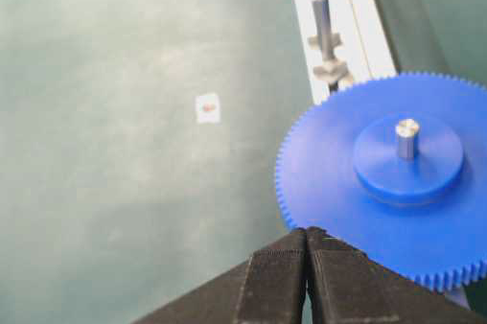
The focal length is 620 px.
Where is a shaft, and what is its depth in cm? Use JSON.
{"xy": [407, 138], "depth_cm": 30.3}
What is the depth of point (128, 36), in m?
0.52
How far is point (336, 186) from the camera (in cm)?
32.3
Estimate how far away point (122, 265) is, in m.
0.39
